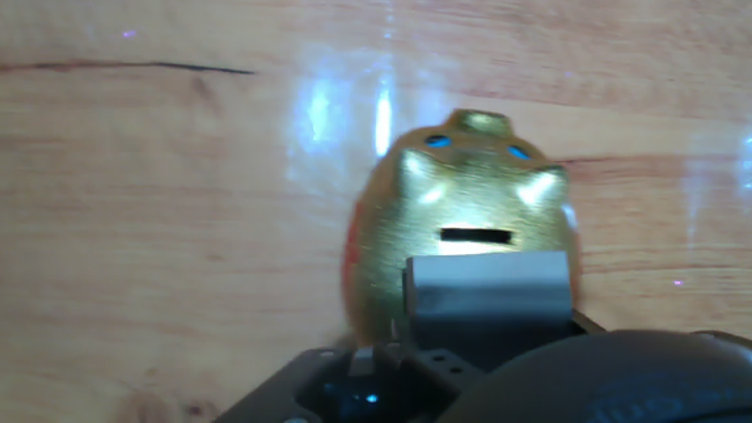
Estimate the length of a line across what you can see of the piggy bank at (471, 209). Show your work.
Actual size ≈ 12.1 cm
Endpoints: (346, 247), (568, 181)
Size in the image = sqrt((568 - 346)^2 + (247 - 181)^2) = 232 px
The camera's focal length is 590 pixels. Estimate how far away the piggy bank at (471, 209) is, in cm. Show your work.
Depth = focal length * actual size / size in the image = 590 * 12.1 / 232 = 30.8 cm
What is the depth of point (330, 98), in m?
0.405
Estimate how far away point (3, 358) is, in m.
0.399
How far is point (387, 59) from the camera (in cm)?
40.6
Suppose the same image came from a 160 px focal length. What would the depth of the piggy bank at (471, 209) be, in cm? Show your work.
Depth = focal length * actual size / size in the image = 160 * 12.1 / 232 = 8.3 cm
